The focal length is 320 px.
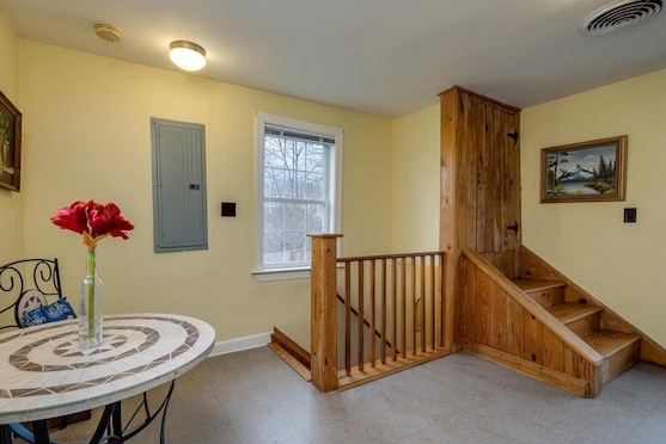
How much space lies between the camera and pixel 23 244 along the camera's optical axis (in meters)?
2.15

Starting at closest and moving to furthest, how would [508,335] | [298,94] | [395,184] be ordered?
[508,335] → [298,94] → [395,184]

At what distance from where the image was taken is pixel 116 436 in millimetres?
1366

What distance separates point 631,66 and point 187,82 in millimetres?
3605

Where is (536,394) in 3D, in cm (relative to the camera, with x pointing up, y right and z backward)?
(-120, 141, -219)

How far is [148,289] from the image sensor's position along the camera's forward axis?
2534 millimetres

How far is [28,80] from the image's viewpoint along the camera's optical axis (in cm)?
219

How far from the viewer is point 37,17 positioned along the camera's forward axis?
1955 mm

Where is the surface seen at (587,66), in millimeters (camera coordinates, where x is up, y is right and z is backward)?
(1223, 2004, -2610)

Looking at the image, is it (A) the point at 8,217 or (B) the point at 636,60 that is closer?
(A) the point at 8,217

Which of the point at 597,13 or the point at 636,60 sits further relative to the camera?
the point at 636,60

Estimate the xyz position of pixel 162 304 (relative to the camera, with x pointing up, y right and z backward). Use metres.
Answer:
(-0.69, -1.42, -2.57)

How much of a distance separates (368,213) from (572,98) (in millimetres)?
2258

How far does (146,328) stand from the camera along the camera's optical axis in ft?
4.58

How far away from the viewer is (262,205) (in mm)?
3060

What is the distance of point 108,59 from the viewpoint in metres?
2.43

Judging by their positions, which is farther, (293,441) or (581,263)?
(581,263)

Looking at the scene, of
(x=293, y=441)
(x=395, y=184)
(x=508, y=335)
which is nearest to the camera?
(x=293, y=441)

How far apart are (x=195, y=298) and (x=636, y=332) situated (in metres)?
3.84

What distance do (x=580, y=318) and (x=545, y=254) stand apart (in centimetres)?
80

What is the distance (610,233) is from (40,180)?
4.64 metres

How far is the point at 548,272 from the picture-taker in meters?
3.32

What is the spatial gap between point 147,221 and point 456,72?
282cm
